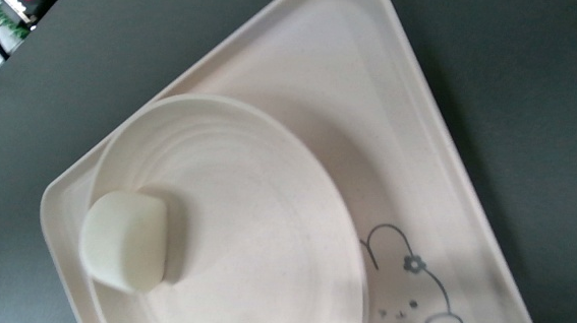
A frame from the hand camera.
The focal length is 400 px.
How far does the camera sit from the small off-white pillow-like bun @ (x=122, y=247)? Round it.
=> 23 centimeters.
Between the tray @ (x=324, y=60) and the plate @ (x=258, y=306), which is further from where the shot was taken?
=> The plate.
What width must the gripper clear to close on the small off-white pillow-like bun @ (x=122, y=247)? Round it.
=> 5 centimeters.
